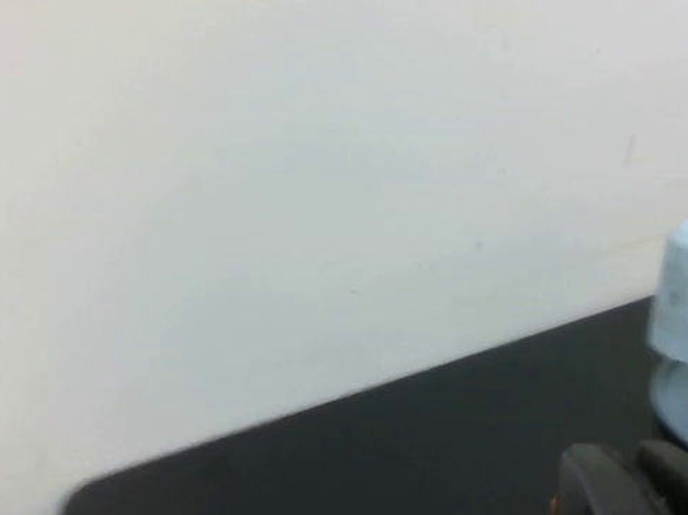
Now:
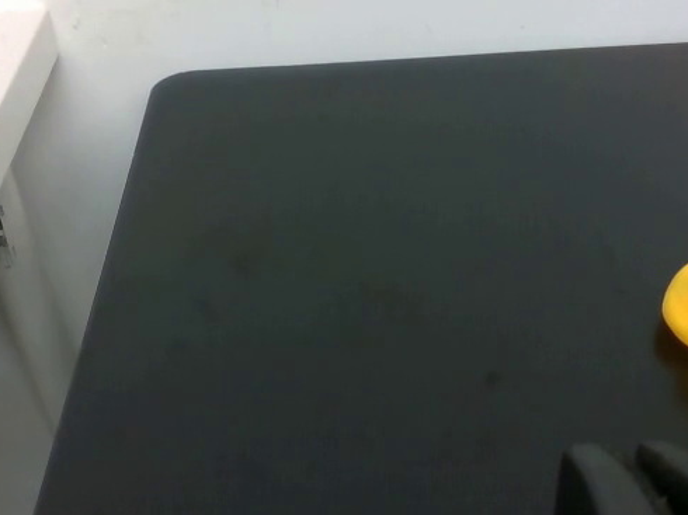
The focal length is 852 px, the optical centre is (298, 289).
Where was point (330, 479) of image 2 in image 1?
out of view
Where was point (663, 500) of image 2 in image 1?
on the gripper
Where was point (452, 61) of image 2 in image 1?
[317, 404]
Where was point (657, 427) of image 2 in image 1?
out of view
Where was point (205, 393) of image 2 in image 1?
out of view
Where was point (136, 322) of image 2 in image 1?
out of view
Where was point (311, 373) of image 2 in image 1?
out of view
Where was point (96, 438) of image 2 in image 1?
out of view
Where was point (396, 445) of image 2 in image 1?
out of view
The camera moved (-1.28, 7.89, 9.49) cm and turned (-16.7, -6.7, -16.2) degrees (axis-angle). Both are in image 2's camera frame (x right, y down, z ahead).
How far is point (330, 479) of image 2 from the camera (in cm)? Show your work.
Same point in image 1: out of view, so can't triangulate
Depth ~ 39.3 cm
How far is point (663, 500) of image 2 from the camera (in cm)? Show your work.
Same point in image 1: it moves with the camera, so can't triangulate
Depth ~ 9.8 cm
